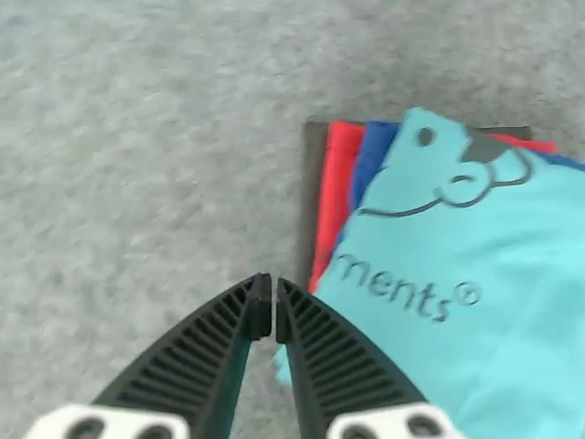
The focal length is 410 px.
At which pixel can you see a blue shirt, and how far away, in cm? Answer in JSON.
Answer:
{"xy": [369, 155], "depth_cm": 23.9}

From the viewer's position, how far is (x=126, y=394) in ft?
0.266

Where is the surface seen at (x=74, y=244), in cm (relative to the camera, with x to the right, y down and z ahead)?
(-15.2, 1.7, 27.8)

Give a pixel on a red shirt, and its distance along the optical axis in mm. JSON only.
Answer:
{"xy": [330, 198], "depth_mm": 255}

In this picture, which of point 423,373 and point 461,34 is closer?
point 423,373

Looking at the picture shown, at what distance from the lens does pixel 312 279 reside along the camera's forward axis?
263 mm

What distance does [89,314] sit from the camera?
0.278 meters

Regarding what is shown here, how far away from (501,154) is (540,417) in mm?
129

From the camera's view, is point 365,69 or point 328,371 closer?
point 328,371

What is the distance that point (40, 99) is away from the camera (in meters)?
0.278

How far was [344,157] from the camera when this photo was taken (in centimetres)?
25.5

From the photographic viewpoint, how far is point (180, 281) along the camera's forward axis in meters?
0.281

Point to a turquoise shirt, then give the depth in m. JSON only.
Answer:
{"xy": [457, 302], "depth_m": 0.205}

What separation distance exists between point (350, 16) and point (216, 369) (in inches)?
10.53

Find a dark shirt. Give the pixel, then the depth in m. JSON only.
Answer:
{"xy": [312, 173], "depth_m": 0.284}

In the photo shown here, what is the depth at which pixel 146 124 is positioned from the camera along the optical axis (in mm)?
280

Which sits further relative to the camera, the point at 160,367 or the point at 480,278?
the point at 480,278

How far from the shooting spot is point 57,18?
0.916 ft

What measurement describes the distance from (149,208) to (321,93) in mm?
141

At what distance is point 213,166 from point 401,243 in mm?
141

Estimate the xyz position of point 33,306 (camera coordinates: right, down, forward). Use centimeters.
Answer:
(-17.9, 5.8, 27.6)
